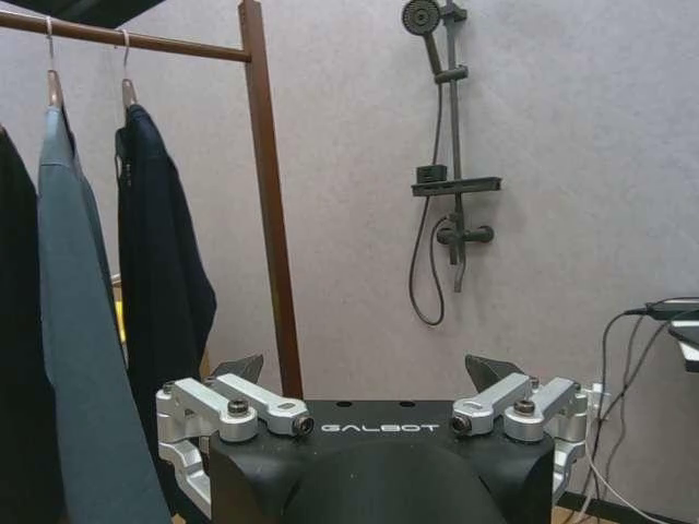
**how far away is pixel (299, 273) from the camera in this shot
(A) 190 centimetres (B) 293 centimetres**
A

**how far away is pixel (162, 299) from the camera in this shot
(A) 39 centimetres (B) 65 centimetres**
B

**how far away is pixel (662, 507) from the camera in this shot
(A) 128 centimetres (B) 418 centimetres (C) 231 centimetres**
A

**how far away is pixel (405, 93) from the camera in this shot
(A) 152 centimetres (B) 506 centimetres (C) 277 centimetres (D) 83 centimetres**
A

**how far away is pixel (320, 255) from the camera in this shot
(A) 376 centimetres (B) 183 centimetres**
B

**how far away is pixel (141, 468) from the camera in this shot
(A) 56 centimetres (B) 118 centimetres (C) 518 centimetres (D) 247 centimetres**
A

**What is the depth value of pixel (212, 67)?
(A) 365 centimetres (B) 199 centimetres**
B

**Taking depth into account, what's the distance between pixel (212, 67) and pixel (162, 299)?
(A) 170 centimetres (B) 257 centimetres**
A

